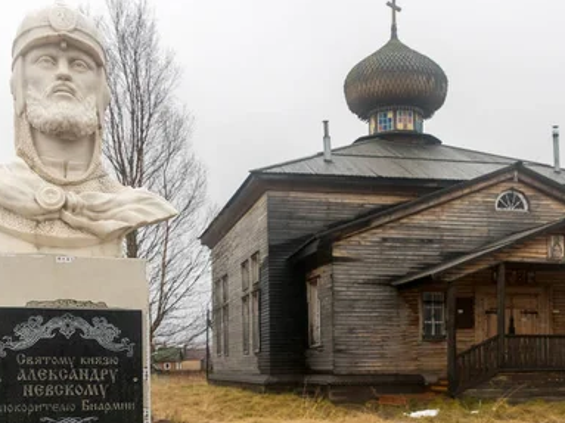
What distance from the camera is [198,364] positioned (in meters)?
61.8

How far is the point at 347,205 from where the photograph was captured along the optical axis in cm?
2065

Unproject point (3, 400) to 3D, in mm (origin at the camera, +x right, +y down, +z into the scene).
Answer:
(-1738, 1179, 5451)

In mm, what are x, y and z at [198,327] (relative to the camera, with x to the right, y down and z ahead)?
(-2697, 3752, 27723)

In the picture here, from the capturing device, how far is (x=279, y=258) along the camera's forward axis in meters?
20.3

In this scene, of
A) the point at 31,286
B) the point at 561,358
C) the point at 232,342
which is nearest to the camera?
the point at 31,286

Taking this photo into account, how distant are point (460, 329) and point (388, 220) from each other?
3010mm

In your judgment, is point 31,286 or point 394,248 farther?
point 394,248

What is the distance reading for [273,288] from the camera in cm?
2031

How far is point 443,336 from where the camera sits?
18.4 metres

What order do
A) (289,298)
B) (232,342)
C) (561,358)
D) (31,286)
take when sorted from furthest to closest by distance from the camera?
(232,342) → (289,298) → (561,358) → (31,286)

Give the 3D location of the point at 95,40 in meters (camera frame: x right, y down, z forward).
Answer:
(-1.38, -1.26, 6.35)

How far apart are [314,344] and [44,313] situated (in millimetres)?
14266

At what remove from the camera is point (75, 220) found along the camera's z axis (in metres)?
6.10

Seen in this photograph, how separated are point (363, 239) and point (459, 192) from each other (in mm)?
2431

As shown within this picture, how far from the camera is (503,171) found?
18.6 meters

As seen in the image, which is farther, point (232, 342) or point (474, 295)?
point (232, 342)

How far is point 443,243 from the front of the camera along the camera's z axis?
1849 centimetres

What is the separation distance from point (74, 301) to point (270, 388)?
14779 mm

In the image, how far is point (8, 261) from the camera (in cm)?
559

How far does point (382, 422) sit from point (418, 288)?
615 cm

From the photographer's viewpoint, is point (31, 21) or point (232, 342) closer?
point (31, 21)

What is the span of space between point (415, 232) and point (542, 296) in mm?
3433
